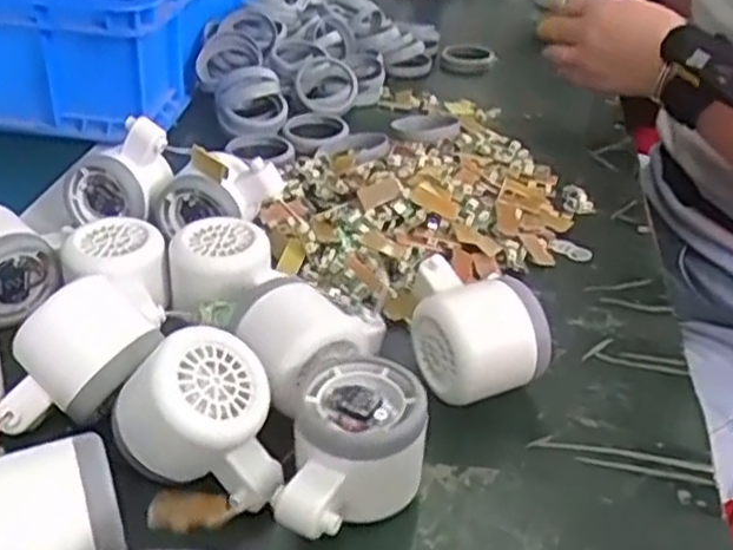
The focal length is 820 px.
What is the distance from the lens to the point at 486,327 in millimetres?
409

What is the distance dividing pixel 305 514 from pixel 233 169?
0.899 ft

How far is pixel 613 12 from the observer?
700mm

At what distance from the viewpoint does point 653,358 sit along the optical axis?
481mm

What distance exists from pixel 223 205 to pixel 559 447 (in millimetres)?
252

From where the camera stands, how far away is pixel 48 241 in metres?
0.481

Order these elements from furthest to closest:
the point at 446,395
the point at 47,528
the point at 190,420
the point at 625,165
the point at 625,165
the point at 446,395
the point at 190,420
the point at 47,528

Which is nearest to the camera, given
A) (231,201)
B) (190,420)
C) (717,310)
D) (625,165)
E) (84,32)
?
(190,420)

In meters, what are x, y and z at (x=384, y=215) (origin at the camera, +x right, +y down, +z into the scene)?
(0.012, -0.040, 0.558)

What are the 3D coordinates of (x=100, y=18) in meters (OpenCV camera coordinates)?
(-0.199, -0.192, 0.604)

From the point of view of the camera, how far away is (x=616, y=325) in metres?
0.506

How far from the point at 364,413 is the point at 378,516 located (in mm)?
48

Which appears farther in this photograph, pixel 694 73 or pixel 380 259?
pixel 694 73

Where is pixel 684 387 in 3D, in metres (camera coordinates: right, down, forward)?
(0.174, 0.062, 0.459)

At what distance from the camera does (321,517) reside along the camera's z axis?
1.114 feet

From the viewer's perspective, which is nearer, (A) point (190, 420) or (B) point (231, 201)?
(A) point (190, 420)

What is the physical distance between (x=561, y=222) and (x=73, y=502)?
0.404 metres

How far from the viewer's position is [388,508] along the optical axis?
37.5cm

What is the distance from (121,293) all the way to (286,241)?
14.9cm

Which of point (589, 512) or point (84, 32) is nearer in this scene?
point (589, 512)

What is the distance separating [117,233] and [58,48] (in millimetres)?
236

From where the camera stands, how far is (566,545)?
36.9 cm

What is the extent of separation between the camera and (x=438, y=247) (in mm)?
542
